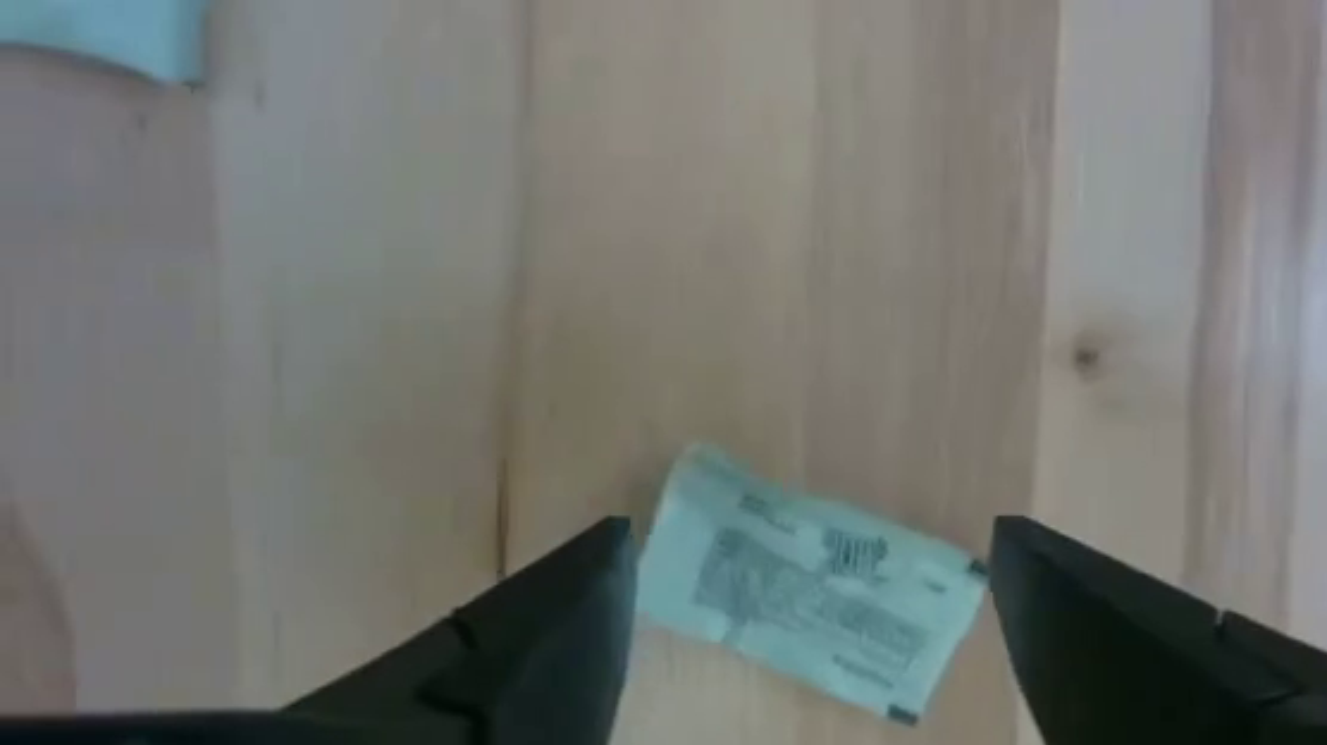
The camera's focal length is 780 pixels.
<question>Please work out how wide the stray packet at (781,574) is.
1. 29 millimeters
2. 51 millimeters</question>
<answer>1</answer>
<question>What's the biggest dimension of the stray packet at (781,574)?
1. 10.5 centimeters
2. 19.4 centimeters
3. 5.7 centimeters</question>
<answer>3</answer>
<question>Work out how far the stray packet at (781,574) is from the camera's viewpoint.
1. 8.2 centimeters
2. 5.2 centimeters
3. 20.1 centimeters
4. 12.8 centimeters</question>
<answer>4</answer>
